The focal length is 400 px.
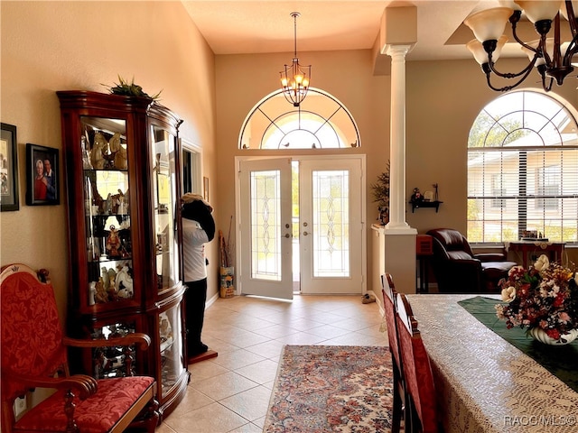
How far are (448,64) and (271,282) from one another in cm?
427

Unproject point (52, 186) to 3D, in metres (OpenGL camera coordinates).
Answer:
(-1.29, 0.16, -2.20)

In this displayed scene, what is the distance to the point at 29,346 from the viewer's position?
6.03ft

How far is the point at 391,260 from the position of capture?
4695mm

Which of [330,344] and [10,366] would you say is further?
[330,344]

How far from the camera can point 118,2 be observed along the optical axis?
3.08 m

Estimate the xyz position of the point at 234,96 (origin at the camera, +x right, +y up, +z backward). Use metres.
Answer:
(-0.82, 1.80, -6.07)

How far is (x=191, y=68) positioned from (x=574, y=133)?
586 cm

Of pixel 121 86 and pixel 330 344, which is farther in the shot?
pixel 330 344

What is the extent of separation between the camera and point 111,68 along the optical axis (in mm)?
2949

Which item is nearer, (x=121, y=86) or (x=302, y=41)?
(x=121, y=86)

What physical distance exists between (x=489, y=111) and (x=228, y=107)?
4.08m

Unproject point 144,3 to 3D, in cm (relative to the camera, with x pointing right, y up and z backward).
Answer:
(-127, 188, -355)

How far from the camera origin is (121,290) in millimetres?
2494

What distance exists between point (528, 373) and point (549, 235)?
19.4ft

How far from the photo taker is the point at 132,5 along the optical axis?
10.8 feet

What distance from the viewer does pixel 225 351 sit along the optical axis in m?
3.82

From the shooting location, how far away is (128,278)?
99.0 inches

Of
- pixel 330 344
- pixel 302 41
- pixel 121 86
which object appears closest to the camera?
pixel 121 86

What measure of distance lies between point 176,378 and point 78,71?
218cm

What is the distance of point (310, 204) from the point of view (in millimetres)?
6074

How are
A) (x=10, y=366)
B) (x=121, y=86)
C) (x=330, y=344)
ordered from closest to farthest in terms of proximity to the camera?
(x=10, y=366)
(x=121, y=86)
(x=330, y=344)

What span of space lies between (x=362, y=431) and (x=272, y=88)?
4.86 metres
